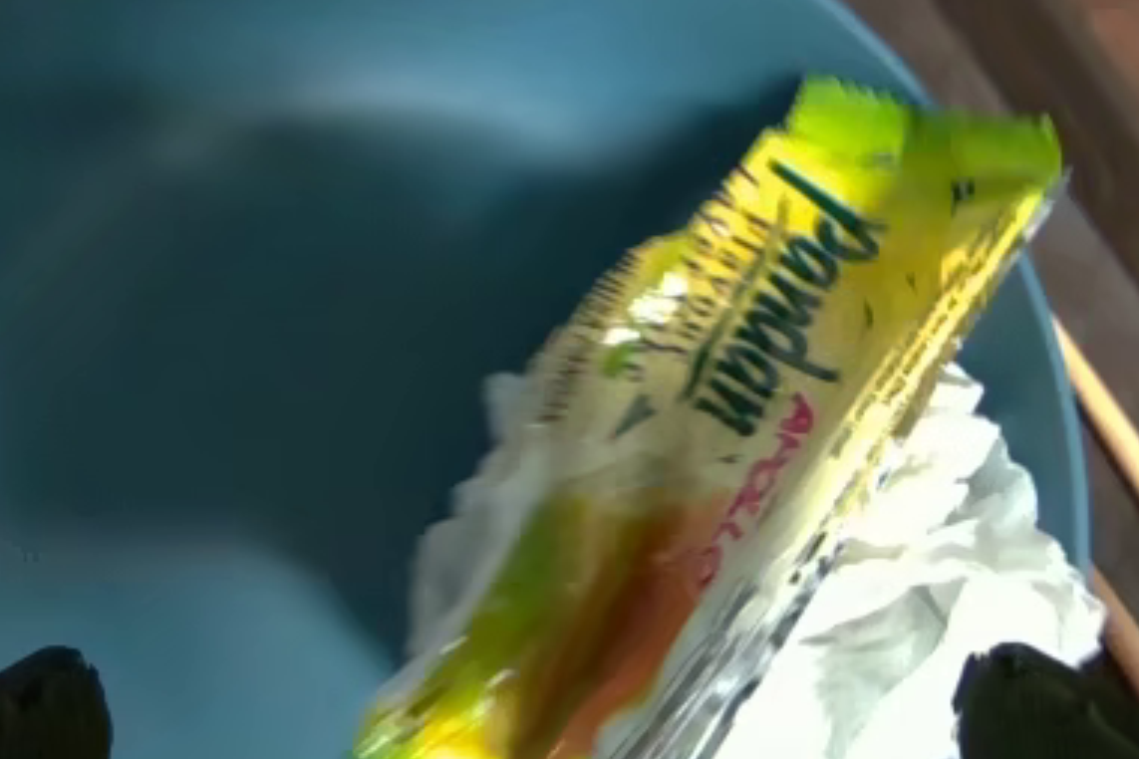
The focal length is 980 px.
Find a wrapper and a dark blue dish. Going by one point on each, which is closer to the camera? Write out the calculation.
Wrapper: pixel (742, 360), depth ~ 14.0 cm
Dark blue dish: pixel (237, 180), depth ~ 18.0 cm
Compare the depths: 14.0 < 18.0
Closer to the camera: wrapper
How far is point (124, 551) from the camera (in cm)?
17.6
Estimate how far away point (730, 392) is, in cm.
13.8
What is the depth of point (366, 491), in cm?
18.1
